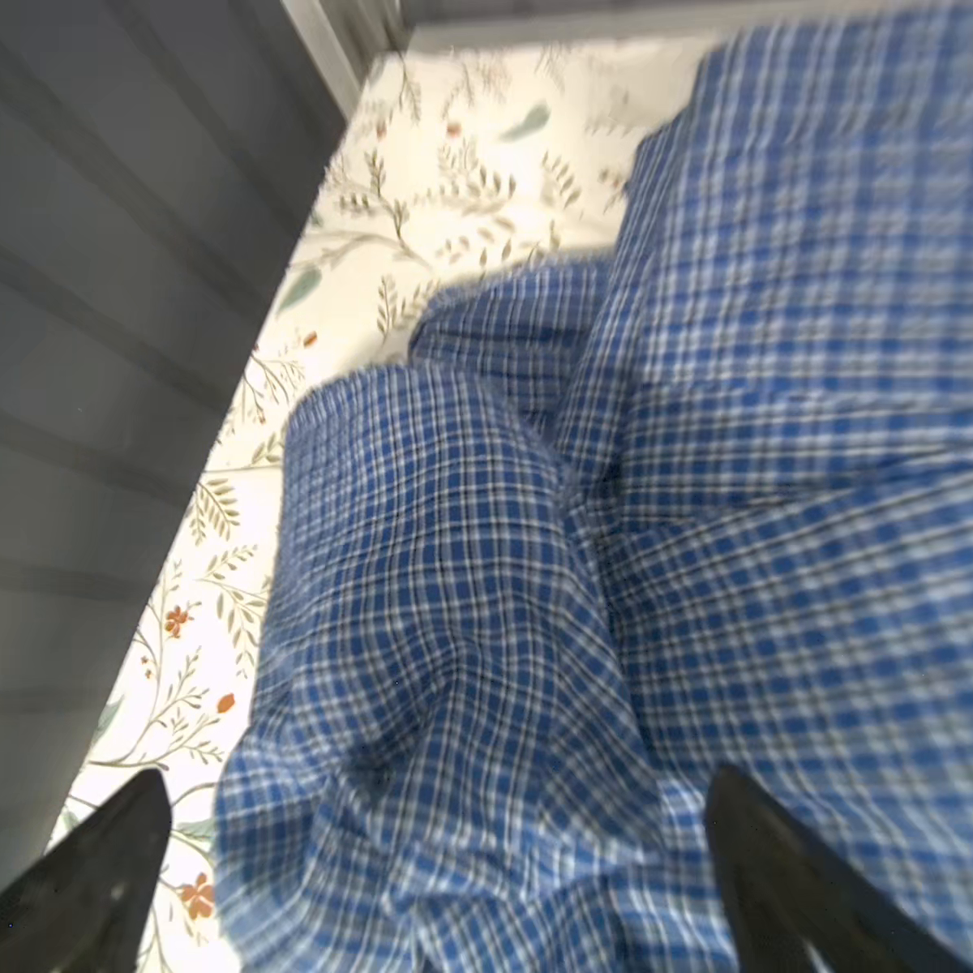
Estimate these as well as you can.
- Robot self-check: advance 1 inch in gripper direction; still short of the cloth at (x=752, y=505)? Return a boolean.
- true
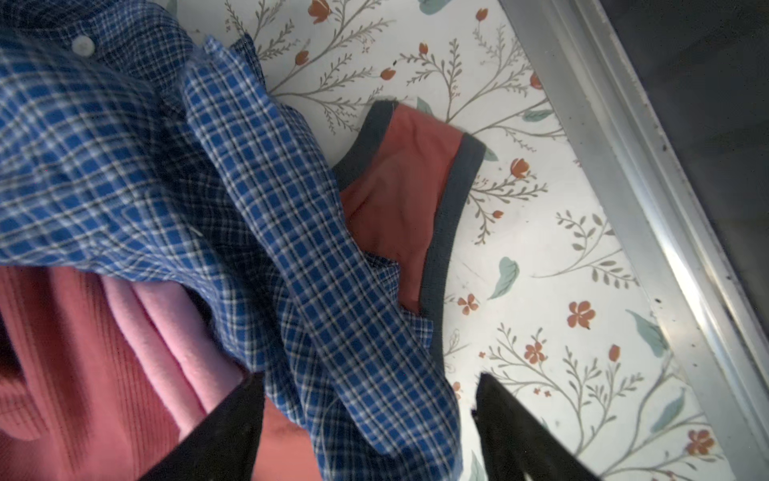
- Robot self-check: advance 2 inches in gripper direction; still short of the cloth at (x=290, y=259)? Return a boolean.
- false
